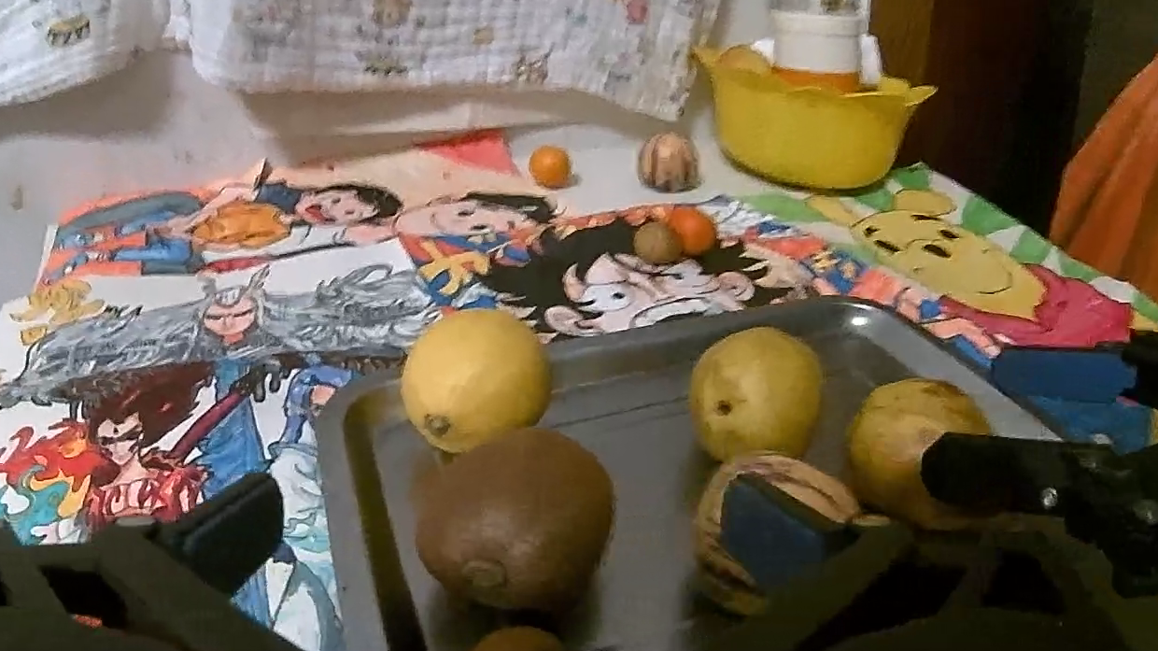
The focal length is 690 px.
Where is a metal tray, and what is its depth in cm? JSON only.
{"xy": [623, 387], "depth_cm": 30.7}
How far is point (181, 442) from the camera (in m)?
0.256
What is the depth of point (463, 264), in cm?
41.3
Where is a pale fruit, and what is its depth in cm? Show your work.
Pixel: (477, 378)
Opposite edges: (403, 404), (543, 348)
Size in pixels = √((543 - 403)² + (404 - 348)²) = 151 px
True size ≈ 5.6 cm
Depth = focal length · true size / size in pixels = 690 · 5.6 / 151 = 25.6 cm
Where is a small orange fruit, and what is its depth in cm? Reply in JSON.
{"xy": [550, 167], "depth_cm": 53.2}
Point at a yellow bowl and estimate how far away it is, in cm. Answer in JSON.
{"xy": [814, 137], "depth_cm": 50.8}
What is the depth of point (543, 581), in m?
0.180
